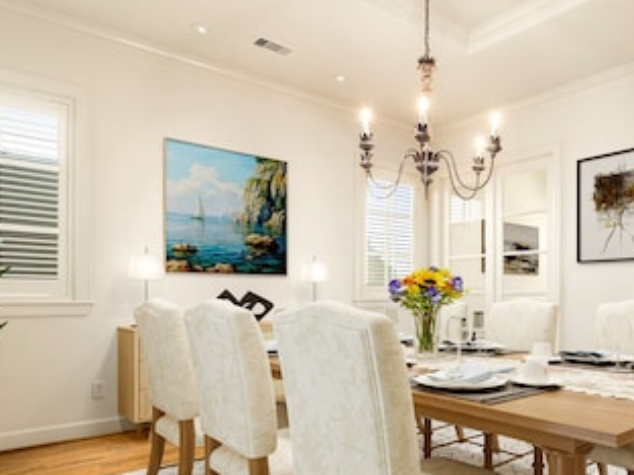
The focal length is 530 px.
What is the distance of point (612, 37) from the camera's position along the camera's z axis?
3582 mm

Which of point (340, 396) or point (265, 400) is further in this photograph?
point (265, 400)

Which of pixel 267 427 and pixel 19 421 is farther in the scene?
pixel 19 421

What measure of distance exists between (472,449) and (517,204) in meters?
2.59

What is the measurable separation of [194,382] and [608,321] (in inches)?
79.2

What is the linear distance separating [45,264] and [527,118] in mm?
4036

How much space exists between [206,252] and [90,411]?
1.38 metres

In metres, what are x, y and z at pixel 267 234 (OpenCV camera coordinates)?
(-0.37, 0.00, 4.68)

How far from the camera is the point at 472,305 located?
5.25m

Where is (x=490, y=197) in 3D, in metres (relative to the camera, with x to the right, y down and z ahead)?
(1.76, -0.38, 5.09)

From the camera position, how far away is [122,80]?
4261 mm

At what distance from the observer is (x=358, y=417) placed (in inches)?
46.2

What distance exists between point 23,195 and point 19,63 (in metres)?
0.84

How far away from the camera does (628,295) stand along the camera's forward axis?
12.4 feet

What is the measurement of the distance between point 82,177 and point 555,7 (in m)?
3.38

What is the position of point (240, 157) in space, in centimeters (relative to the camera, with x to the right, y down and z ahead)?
(-57, -63, 464)

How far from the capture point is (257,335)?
174 centimetres

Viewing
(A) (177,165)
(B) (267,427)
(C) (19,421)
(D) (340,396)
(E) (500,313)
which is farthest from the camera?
(A) (177,165)

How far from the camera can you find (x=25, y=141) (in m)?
3.93

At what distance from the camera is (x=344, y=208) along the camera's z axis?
5168 millimetres

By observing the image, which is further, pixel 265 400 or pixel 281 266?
pixel 281 266

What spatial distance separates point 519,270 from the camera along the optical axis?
4.76m

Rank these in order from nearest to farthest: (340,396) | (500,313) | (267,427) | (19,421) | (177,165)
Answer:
(340,396), (267,427), (500,313), (19,421), (177,165)
